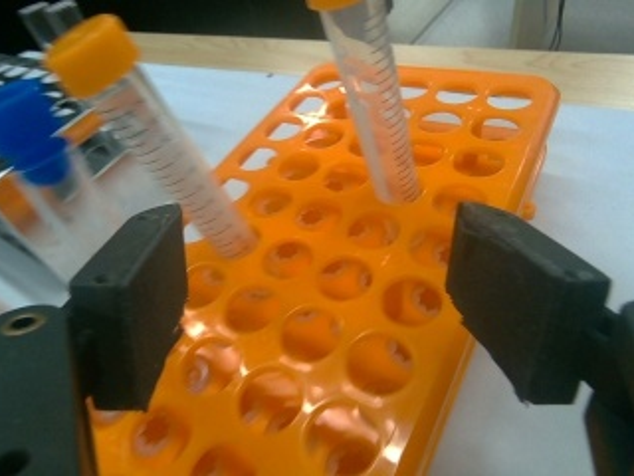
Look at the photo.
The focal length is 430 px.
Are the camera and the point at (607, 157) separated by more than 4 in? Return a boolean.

True

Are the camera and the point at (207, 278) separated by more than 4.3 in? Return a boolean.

True

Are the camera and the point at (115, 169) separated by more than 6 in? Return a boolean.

True

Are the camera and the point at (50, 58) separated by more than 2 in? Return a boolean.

True

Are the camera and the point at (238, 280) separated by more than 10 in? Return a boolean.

False

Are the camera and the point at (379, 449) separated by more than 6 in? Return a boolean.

False

